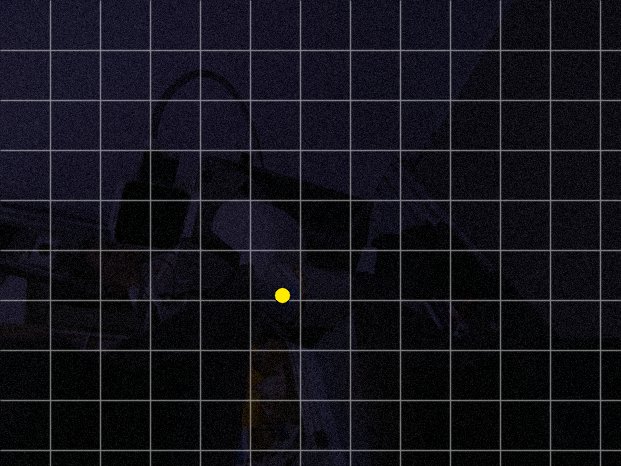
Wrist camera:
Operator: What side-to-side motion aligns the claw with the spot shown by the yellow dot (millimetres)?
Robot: 6 millimeters left.
